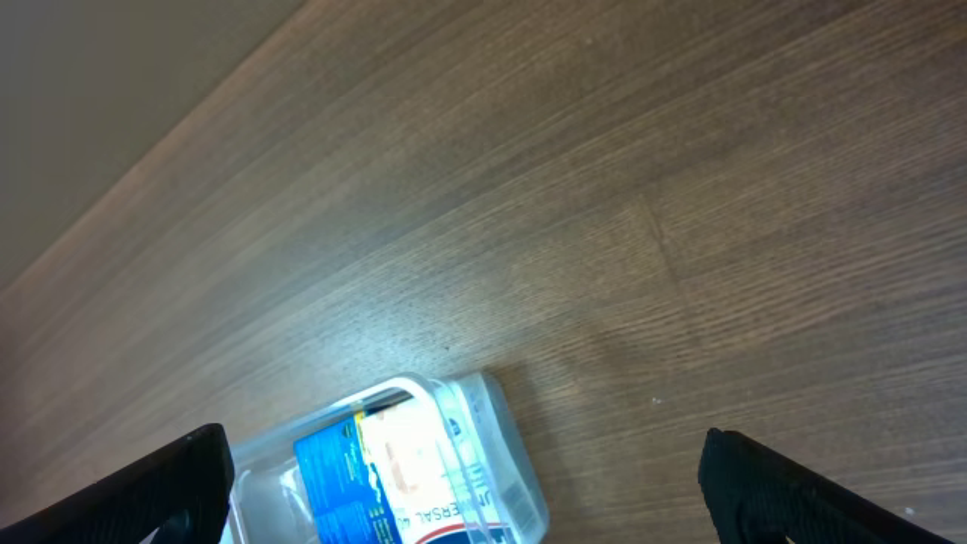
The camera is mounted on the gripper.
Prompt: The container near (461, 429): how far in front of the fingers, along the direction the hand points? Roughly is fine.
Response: 0.15 meters.

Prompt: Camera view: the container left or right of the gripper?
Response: Left.

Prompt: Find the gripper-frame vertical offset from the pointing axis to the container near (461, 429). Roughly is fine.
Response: Down: 0.13 meters.

